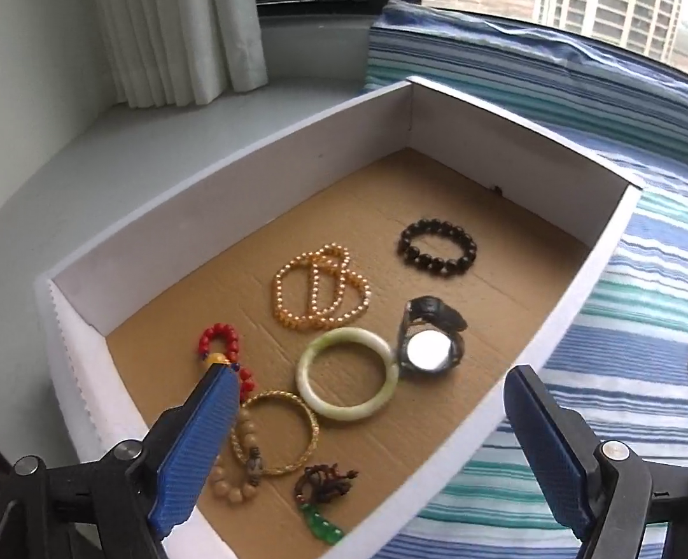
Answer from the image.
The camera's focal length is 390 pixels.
[request] Which is the more faraway one, the spot at pixel column 373, row 34 or the white box at column 220, row 188?
[reply] The spot at pixel column 373, row 34
[request] Estimate how far from the lens the spot at pixel column 209, row 17 is. (Unit: metres)
[reply] 0.565 m
[request] What depth would a depth sensor at the camera report for the watch in metres?
[reply] 0.300 m
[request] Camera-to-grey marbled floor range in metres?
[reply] Not in the image
